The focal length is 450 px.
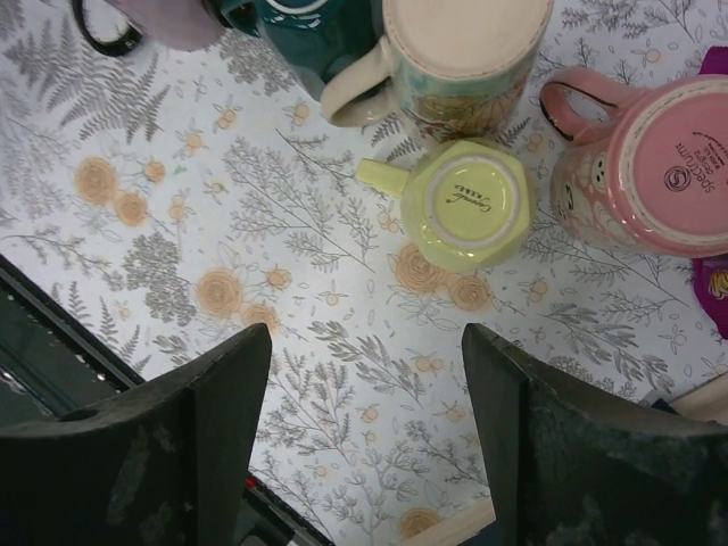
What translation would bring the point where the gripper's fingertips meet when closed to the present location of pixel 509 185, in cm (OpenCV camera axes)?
(7.2, -6.6, 7.4)

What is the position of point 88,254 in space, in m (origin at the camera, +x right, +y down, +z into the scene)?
(-0.248, -0.021, 0.390)

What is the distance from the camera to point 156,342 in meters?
0.39

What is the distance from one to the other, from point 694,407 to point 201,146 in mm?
426

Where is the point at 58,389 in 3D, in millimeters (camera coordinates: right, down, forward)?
(-287, 103, 408)

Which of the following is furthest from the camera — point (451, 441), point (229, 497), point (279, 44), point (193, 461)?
point (451, 441)

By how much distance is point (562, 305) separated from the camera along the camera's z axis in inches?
13.10

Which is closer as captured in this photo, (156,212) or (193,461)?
(193,461)

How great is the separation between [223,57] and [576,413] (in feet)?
1.23

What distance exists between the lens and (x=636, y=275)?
32.3 cm

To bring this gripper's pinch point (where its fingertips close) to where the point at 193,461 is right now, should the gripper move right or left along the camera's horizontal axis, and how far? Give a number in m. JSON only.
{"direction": "left", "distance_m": 0.033}

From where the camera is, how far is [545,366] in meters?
0.10

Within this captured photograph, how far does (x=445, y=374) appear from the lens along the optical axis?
0.35 m

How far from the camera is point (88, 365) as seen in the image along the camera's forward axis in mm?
402

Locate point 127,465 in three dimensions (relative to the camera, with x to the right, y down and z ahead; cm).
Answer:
(-3.5, 2.7, 6.4)

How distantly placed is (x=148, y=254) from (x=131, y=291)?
0.04 metres

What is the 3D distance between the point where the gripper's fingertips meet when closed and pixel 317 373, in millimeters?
231

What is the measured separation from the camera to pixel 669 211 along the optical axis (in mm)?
210

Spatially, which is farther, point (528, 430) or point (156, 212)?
point (156, 212)

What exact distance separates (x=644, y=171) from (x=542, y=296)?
0.14m

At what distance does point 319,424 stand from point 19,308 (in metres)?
0.30

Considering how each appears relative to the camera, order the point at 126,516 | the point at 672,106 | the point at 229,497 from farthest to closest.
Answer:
the point at 672,106 > the point at 229,497 > the point at 126,516

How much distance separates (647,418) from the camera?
0.07 metres

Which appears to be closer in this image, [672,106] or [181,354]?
[672,106]

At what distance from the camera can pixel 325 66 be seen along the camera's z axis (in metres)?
0.27

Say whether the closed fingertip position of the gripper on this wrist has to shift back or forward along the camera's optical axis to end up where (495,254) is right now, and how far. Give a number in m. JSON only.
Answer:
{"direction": "forward", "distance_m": 0.085}

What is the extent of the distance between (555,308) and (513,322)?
32mm
